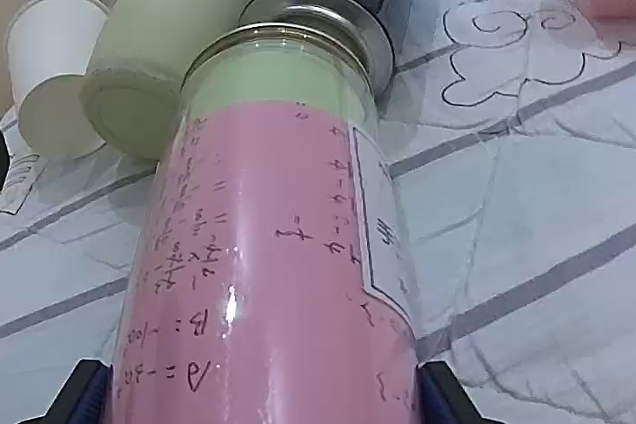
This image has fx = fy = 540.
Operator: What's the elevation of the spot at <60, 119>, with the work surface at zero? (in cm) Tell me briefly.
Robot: It's 2.7 cm up.
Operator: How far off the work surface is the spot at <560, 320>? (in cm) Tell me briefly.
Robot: It's 0.0 cm up.
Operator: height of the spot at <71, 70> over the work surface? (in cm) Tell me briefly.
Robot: It's 4.6 cm up.
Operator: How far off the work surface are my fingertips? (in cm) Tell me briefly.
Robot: I'd estimate 1.6 cm.
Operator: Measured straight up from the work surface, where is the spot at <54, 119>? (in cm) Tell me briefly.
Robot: Its height is 2.9 cm.
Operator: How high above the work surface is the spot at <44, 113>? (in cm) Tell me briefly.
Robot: Its height is 3.4 cm.
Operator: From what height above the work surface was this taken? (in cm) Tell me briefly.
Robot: The camera is at 12.8 cm.
